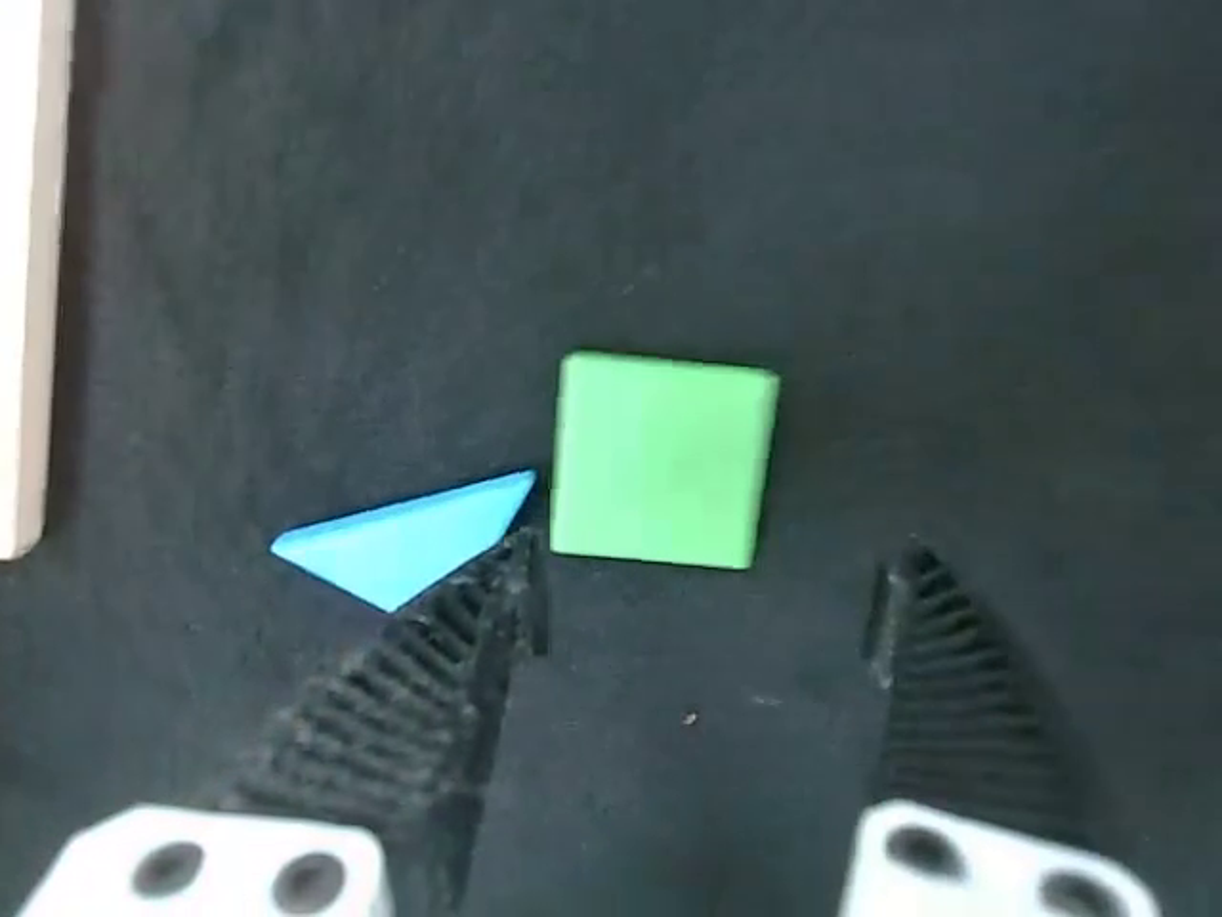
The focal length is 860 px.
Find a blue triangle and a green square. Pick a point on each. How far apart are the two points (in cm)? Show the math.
Blue triangle: pixel (405, 537), depth ≈ 15.4 cm
Green square: pixel (667, 461), depth ≈ 14.8 cm
Difference across the image ≈ 4.8 cm
Depth difference = 15.4 - 14.8 = 0.6 cm
Distance = sqrt(difference across the image^2 + depth difference^2) = sqrt(4.8^2 + 0.6^2) = 4.8 cm
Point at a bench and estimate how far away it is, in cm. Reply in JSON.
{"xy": [955, 191], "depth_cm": 14.7}
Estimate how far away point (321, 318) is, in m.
0.150
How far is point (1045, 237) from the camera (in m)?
0.149
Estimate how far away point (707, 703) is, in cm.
16.9
